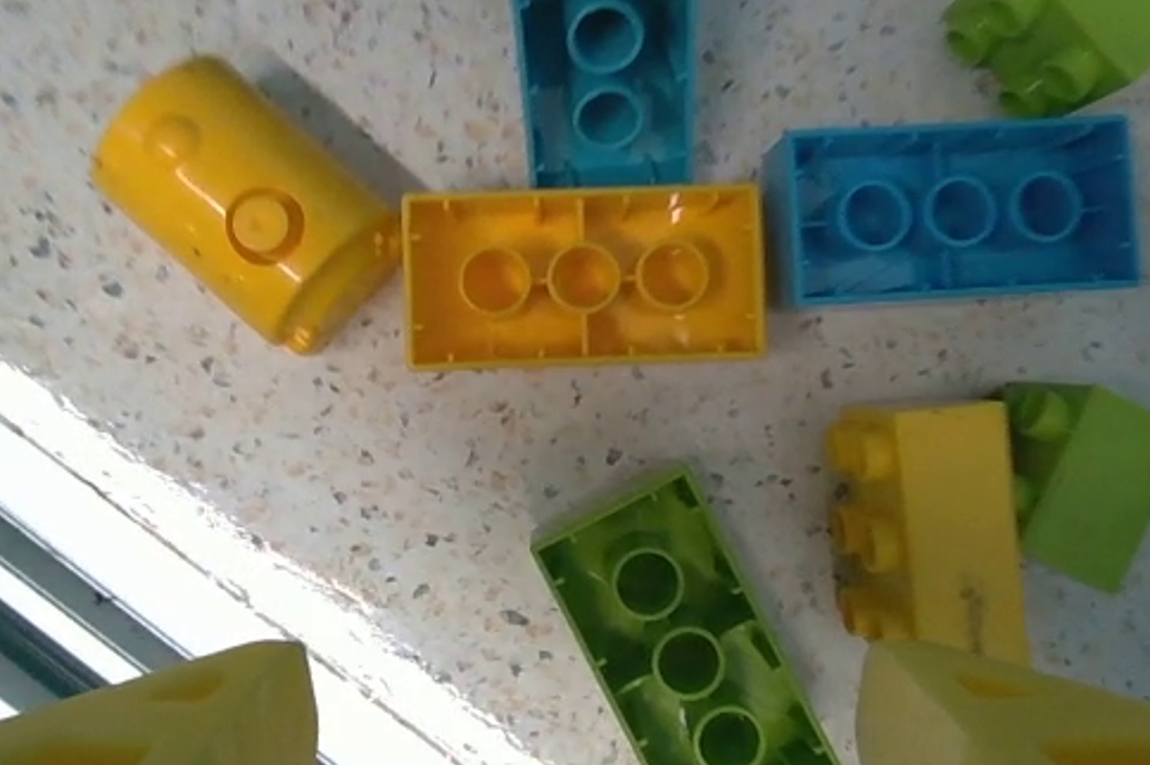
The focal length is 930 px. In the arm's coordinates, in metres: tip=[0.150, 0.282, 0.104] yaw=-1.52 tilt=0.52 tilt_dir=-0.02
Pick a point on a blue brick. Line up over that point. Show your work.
Blue brick: at (958, 210)
Going straight down, the gripper lands at: (568, 560)
Offset right in the image ≈ 0.073 m
Offset up in the image ≈ 0.063 m
Image right, in the arm's axes = (cos(yaw), sin(yaw)) = (cos(-1.52), sin(-1.52)) = (0.051, -0.999)
Image up, in the arm's axes = (-sin(yaw), cos(yaw)) = (0.999, 0.051)
Move = offset right * image right + offset up * image up = 0.073 * (0.051, -0.999) + 0.063 * (0.999, 0.051) = (0.067, -0.070) m
Goal = tip + move = (0.150, 0.282) + (0.067, -0.070) = (0.217, 0.212) m
Distance to move = sqrt(0.067^2 + (-0.070)^2) = 0.097 m
Lined up before moving (within 0.02 m)? 0.097 >= 0.02, so no
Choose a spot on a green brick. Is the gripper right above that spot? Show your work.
Green brick: at (690, 661)
Going straight down, the gripper lands at: (568, 560)
Offset right in the image ≈ 0.022 m
Offset up in the image ≈ -0.018 m
Image right, in the arm's axes = (cos(yaw), sin(yaw)) = (cos(-1.52), sin(-1.52)) = (0.051, -0.999)
Image up, in the arm's axes = (-sin(yaw), cos(yaw)) = (0.999, 0.051)
Move = offset right * image right + offset up * image up = 0.022 * (0.051, -0.999) + (-0.018) * (0.999, 0.051) = (-0.017, -0.023) m
Goal = tip + move = (0.150, 0.282) + (-0.017, -0.023) = (0.133, 0.259) m
Distance to move = sqrt((-0.017)^2 + (-0.023)^2) = 0.029 m
Lined up (within 0.02 m)? 0.029 >= 0.02, so no
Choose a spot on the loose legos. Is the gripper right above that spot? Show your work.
Loose legos: at (583, 274)
Going straight down, the gripper lands at: (568, 560)
Offset right in the image ≈ 0.004 m
Offset up in the image ≈ 0.052 m
Image right, in the arm's axes = (cos(yaw), sin(yaw)) = (cos(-1.52), sin(-1.52)) = (0.051, -0.999)
Image up, in the arm's axes = (-sin(yaw), cos(yaw)) = (0.999, 0.051)
Move = offset right * image right + offset up * image up = 0.004 * (0.051, -0.999) + 0.052 * (0.999, 0.051) = (0.052, -0.001) m
Goal = tip + move = (0.150, 0.282) + (0.052, -0.001) = (0.202, 0.281) m
Distance to move = sqrt(0.052^2 + (-0.001)^2) = 0.052 m
Lined up (within 0.02 m)? 0.052 >= 0.02, so no
